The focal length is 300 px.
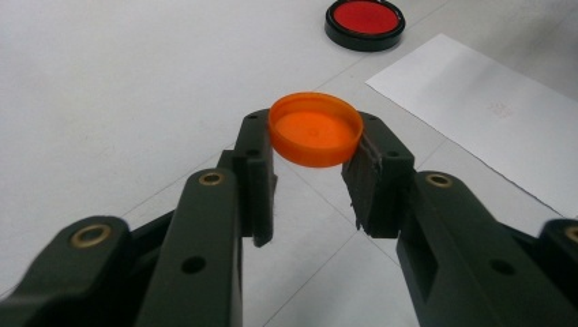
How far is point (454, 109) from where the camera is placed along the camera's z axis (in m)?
0.212

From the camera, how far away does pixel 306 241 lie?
0.154 metres

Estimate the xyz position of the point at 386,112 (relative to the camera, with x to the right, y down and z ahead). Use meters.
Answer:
(0.069, -0.036, 0.209)

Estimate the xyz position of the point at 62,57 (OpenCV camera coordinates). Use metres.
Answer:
(-0.183, -0.085, 0.236)

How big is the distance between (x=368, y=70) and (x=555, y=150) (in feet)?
0.446

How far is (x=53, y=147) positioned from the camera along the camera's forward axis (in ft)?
0.606

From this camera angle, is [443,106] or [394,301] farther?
[443,106]

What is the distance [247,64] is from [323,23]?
0.294 ft

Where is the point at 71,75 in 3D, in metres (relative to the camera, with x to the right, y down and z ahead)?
(-0.166, -0.067, 0.224)

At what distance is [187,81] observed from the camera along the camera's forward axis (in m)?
0.224

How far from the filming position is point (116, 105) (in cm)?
20.7

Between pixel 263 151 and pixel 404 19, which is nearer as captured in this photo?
pixel 263 151

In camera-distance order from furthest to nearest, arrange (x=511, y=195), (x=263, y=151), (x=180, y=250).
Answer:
(x=511, y=195) > (x=263, y=151) > (x=180, y=250)

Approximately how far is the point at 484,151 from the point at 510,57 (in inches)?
4.62

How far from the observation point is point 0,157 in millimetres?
180

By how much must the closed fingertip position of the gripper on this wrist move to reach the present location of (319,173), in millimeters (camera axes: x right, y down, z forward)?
(14, 11, 72)

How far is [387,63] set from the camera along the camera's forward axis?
241 mm

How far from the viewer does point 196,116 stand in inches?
8.00

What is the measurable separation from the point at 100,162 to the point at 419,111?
0.701 feet

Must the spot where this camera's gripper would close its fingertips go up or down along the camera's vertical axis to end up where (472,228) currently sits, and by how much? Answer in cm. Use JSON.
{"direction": "down", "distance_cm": 1.7}

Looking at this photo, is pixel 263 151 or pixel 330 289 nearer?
pixel 263 151

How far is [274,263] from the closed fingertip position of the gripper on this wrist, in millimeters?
69

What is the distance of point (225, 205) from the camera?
0.206 feet

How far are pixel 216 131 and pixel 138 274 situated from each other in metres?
0.147

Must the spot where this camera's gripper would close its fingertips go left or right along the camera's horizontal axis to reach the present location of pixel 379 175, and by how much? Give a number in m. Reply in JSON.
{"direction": "right", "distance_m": 0.018}

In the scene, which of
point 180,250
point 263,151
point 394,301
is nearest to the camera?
point 180,250

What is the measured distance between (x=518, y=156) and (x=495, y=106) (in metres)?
0.045
